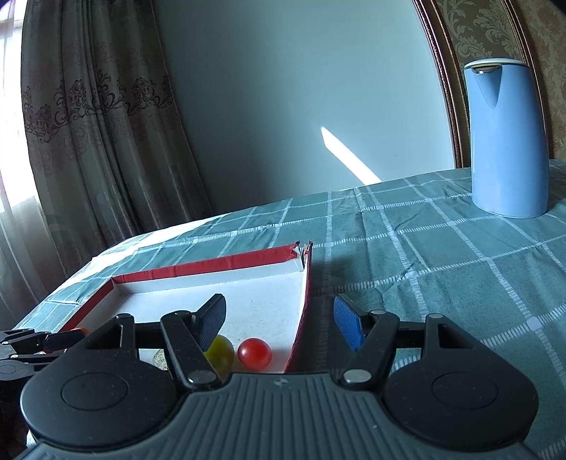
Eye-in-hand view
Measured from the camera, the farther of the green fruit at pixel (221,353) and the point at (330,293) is the point at (330,293).
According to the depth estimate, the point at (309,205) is 55.0 cm from the camera.
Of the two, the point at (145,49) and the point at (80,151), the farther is the point at (145,49).
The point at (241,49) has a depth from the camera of 97.5 cm.
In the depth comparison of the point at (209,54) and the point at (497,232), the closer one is the point at (497,232).
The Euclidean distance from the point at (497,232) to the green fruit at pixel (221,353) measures 34.4 cm.
